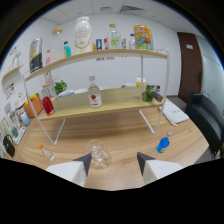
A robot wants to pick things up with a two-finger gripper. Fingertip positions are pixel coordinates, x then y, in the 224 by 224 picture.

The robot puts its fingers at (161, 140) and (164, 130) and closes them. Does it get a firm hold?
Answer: No

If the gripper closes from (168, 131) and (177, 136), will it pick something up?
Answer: No

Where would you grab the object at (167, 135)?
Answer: [[162, 135], [171, 140]]

